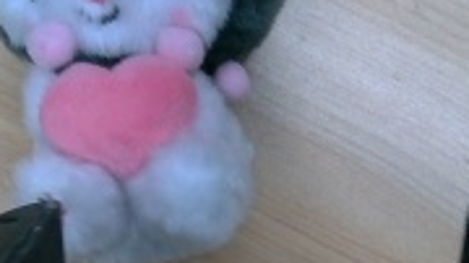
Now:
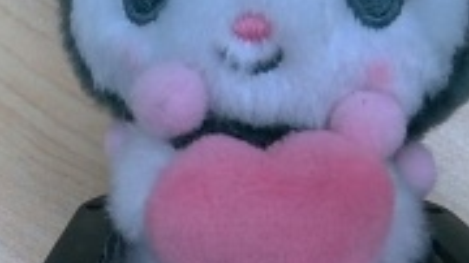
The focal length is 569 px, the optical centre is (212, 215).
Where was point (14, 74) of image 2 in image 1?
out of view
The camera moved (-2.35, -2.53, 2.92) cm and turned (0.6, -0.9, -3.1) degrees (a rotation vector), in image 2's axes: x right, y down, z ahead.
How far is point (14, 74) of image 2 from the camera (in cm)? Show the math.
In image 1: out of view, so can't triangulate
Depth by eye: about 13.5 cm
